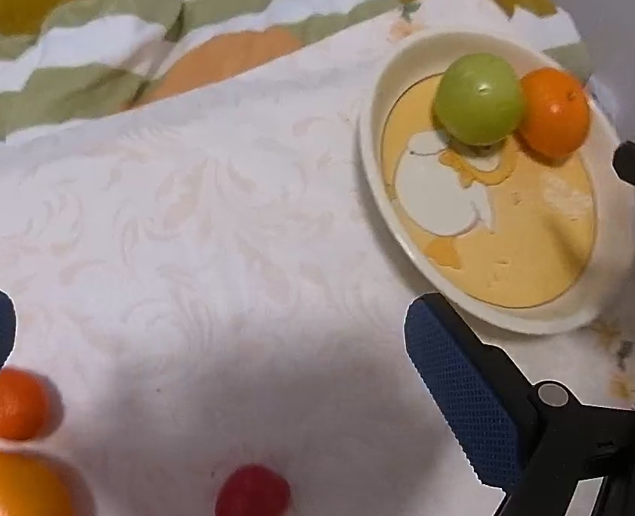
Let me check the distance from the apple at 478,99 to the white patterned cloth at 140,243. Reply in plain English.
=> Close to 19.7cm.
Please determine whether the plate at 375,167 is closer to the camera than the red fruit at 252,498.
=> nope
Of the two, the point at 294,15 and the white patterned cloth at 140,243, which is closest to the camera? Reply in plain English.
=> Closer: the white patterned cloth at 140,243
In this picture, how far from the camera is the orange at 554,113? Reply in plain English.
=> Estimated at 25.3cm.
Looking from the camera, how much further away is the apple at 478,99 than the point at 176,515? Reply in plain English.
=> 5.3cm.
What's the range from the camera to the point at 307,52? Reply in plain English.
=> Roughly 30.7cm from the viewpoint.
